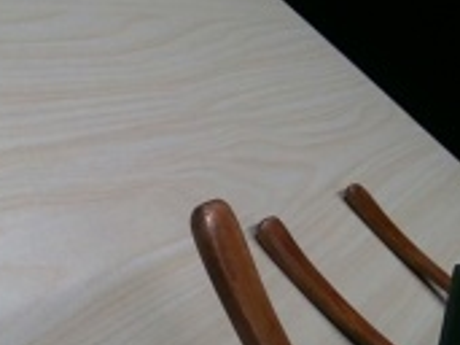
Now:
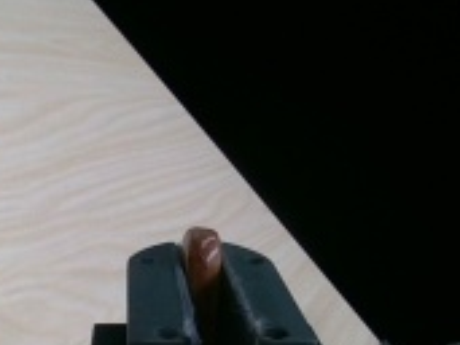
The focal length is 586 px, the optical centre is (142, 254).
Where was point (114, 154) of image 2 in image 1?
[254, 68]
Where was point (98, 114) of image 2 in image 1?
[234, 34]
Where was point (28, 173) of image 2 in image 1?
[180, 80]
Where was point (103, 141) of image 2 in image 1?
[243, 56]
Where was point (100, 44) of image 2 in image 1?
out of view
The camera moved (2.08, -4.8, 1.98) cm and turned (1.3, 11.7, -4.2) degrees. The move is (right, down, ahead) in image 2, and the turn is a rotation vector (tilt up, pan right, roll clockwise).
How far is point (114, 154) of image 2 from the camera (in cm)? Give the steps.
In image 1: (254, 68)
Lens distortion: small
Without the rotation = (254, 68) rotated by (-1.3, -11.7, 4.2) degrees = (145, 90)
Shift in y = 90 - 154 = -64 px
Pixels from centre = 90 - 254 = -164 px
Depth = (focal length × move down - pixels from centre × move ahead) / shift = (586 × (-4.8) - (-164) × 1.98) / (-64) = (-2812.8 - (-324.72)) / (-64) = -2488.08 / (-64) = 38.9 cm
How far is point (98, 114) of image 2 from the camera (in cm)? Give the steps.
In image 1: (234, 34)
Lens distortion: small
Without the rotation = (234, 34) rotated by (-1.3, -11.7, 4.2) degrees = (128, 55)
Shift in y = 55 - 114 = -59 px
Pixels from centre = 55 - 254 = -199 px
Depth = (focal length × move down - pixels from centre × move ahead) / shift = (586 × (-4.8) - (-199) × 1.98) / (-59) = (-2812.8 - (-394.02)) / (-59) = -2418.78 / (-59) = 41.0 cm
